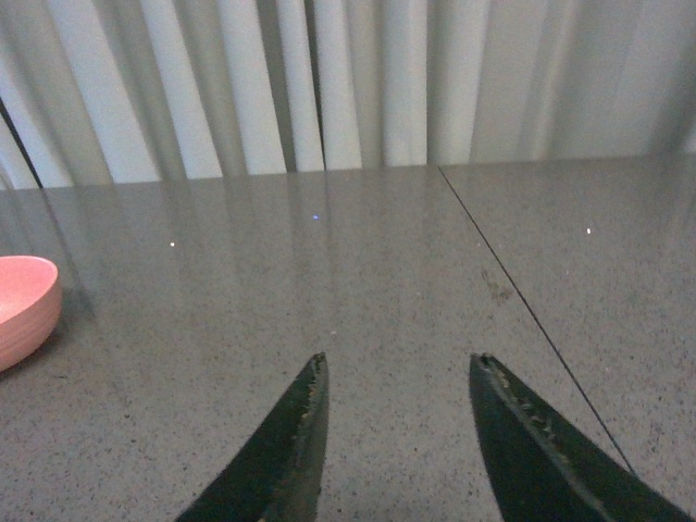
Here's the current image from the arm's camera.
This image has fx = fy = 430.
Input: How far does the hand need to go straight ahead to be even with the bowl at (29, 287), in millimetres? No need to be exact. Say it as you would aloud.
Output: two hundred forty-three millimetres
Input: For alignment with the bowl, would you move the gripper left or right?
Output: left
